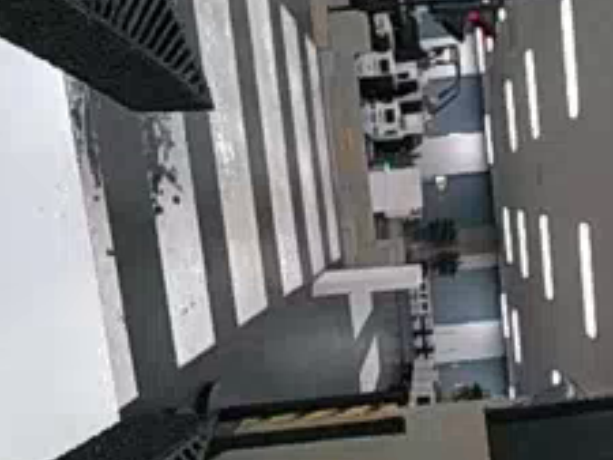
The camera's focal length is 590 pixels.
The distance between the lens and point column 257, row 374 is 3.41 metres.
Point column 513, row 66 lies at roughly 9.45 metres from the camera.
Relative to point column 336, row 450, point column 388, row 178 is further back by 6.19 metres.
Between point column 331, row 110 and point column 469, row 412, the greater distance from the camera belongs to point column 331, row 110.
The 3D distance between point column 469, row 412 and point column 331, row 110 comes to 4.70 metres.
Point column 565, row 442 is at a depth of 1.40 metres.
